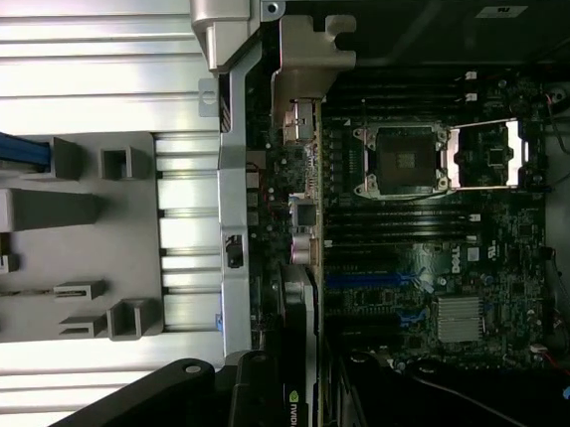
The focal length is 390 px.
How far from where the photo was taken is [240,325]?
23.4cm

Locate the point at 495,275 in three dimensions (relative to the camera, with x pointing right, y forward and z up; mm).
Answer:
(211, 392, -62)

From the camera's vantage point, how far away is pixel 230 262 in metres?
0.232

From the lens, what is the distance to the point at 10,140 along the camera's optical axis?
0.298 metres

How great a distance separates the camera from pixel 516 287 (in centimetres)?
39.3

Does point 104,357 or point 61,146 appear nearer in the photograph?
point 61,146

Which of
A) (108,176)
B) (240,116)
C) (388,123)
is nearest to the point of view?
(240,116)

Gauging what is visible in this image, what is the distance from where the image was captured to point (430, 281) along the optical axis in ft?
1.280

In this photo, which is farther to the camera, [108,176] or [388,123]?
[388,123]

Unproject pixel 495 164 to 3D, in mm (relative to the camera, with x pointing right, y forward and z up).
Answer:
(209, 388, 49)

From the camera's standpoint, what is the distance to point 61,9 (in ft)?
1.276

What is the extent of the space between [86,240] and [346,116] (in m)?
0.288

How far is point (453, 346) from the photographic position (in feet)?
1.289

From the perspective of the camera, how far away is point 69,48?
1.280 feet

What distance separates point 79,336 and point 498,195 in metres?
0.434

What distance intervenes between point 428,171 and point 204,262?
9.50 inches

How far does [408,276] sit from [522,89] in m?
0.218

